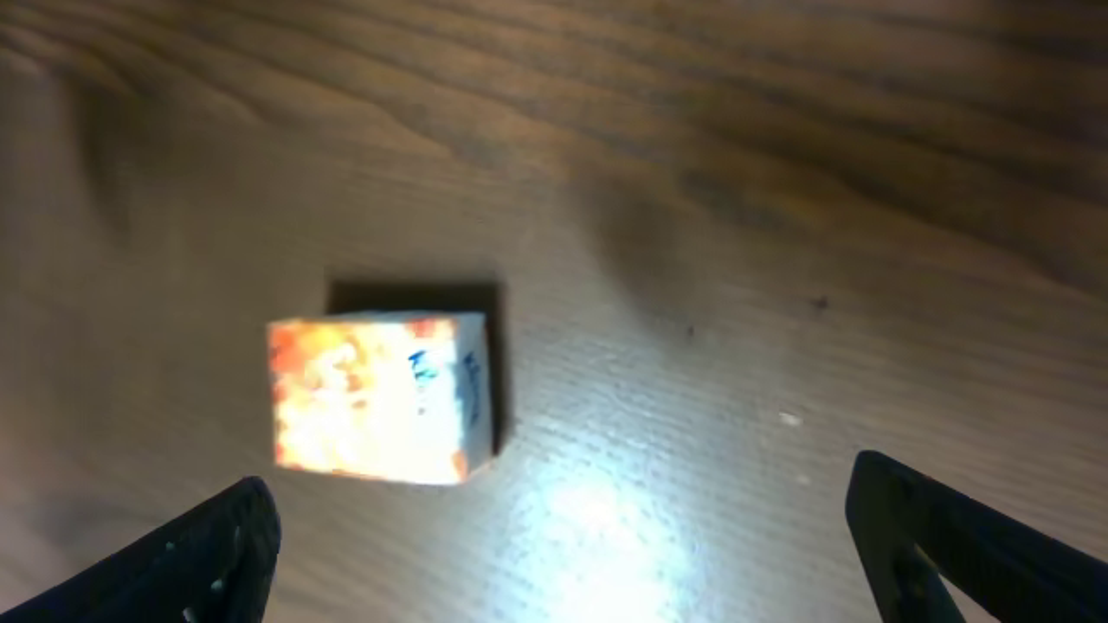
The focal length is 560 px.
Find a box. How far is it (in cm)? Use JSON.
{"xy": [383, 397], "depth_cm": 17.5}
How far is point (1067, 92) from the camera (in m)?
0.140
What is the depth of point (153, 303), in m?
0.247
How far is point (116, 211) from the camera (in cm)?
25.1
